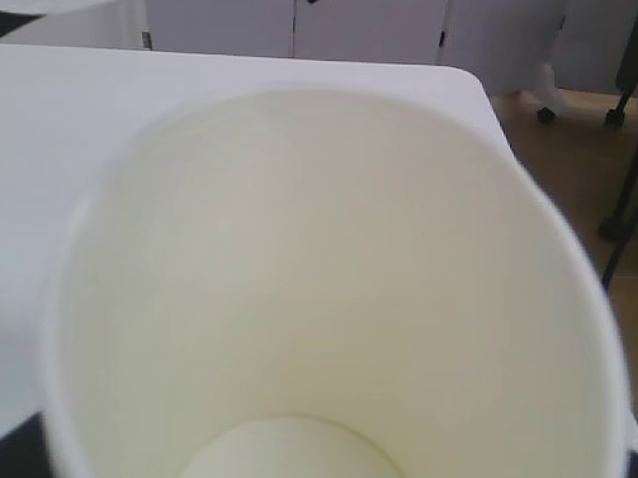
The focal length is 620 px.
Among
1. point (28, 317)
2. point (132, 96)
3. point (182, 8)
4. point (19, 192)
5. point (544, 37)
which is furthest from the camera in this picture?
point (544, 37)

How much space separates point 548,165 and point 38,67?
1513mm

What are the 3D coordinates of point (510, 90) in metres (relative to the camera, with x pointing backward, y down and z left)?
(-1.873, -0.443, -0.569)

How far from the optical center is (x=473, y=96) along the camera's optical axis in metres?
0.534

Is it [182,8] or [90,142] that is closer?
[90,142]

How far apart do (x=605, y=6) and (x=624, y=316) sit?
0.897 m

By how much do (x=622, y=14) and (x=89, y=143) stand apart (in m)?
1.773

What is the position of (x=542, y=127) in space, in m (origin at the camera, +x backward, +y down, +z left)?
(-1.900, -0.336, -0.668)

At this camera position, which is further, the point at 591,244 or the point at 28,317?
the point at 591,244

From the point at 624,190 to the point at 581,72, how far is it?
50.2 centimetres

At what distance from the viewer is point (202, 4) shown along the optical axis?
1.379 metres

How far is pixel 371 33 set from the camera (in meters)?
1.596

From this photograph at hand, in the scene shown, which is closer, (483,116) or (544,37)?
(483,116)

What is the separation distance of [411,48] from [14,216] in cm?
145.2

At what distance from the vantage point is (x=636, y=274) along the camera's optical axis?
148.3 cm

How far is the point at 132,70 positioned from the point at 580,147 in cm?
159.7

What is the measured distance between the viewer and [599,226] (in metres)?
1.559

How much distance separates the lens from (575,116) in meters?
1.966

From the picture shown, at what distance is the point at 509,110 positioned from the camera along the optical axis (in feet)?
6.433

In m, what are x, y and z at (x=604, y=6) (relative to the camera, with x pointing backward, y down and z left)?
(-1.748, -0.643, -0.787)

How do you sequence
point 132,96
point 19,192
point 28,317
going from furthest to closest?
point 132,96 → point 19,192 → point 28,317

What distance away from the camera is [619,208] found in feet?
5.084

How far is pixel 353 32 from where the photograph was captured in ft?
5.178
